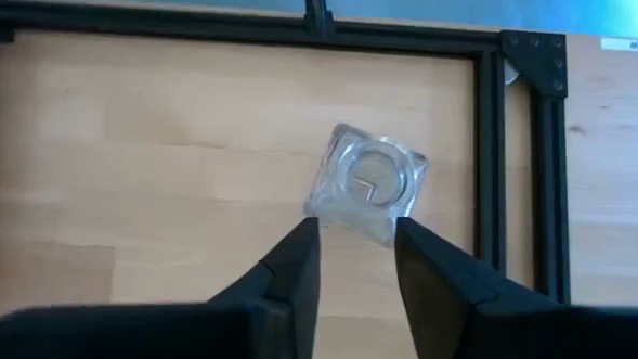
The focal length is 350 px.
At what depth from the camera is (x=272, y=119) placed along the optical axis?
1.064 ft

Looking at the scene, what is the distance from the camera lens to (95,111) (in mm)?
327

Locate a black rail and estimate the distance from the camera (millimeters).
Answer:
[491, 155], 306 millimeters

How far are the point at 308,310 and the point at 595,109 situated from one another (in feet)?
1.19

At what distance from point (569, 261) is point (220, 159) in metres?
0.31

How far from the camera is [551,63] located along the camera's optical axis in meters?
0.31

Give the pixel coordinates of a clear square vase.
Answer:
(367, 183)

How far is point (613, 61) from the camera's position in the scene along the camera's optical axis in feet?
1.05

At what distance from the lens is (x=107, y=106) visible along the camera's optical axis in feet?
1.07

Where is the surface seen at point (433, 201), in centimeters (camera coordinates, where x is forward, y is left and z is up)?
(31.4, -10.3, -1.9)

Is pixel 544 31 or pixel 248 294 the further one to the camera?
pixel 544 31

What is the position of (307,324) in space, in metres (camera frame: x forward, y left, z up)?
(0.072, 0.002, -0.029)

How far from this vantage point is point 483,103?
1.025 ft

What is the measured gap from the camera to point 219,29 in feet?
1.07

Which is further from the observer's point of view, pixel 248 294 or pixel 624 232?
pixel 624 232

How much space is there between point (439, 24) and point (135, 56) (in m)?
0.29

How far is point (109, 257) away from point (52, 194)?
0.256ft

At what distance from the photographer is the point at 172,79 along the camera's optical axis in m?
0.33
